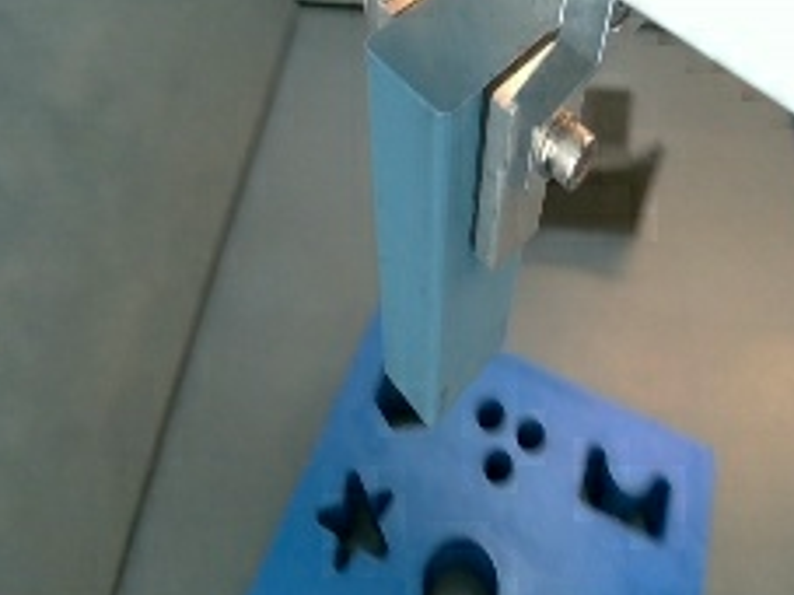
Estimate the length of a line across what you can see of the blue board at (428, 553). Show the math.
Actual span ~ 23.7 cm
Edge pixels: (276, 536), (700, 584)
Span in the image = sqrt((700 - 276)**2 + (584 - 536)**2) = 427 px
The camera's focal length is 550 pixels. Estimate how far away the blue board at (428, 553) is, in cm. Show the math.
Distance = focal length * actual span / span in the image = 550 * 23.7 / 427 = 30.5 cm
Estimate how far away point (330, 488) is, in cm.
32.7
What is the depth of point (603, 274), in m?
0.456
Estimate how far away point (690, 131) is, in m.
0.529
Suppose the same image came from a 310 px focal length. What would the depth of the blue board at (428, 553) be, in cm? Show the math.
Distance = focal length * actual span / span in the image = 310 * 23.7 / 427 = 17.2 cm
